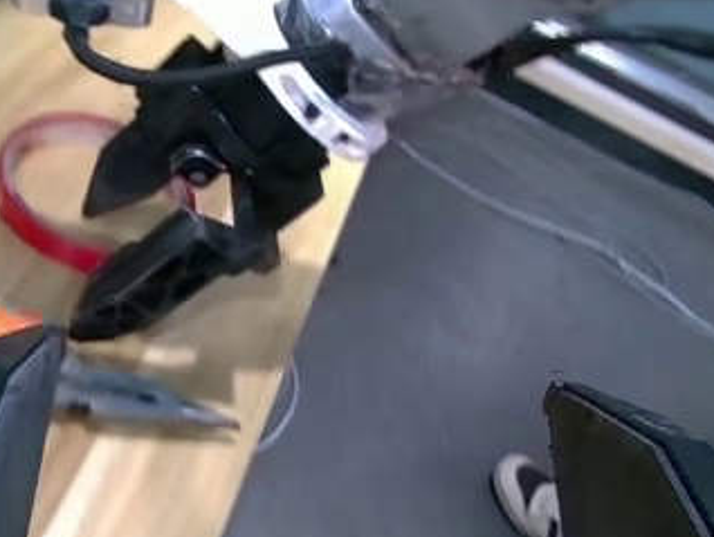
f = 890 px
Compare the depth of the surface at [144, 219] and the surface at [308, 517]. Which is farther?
the surface at [308, 517]
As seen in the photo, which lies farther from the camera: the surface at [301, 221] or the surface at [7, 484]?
the surface at [301, 221]
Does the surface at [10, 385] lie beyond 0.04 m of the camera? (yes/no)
yes
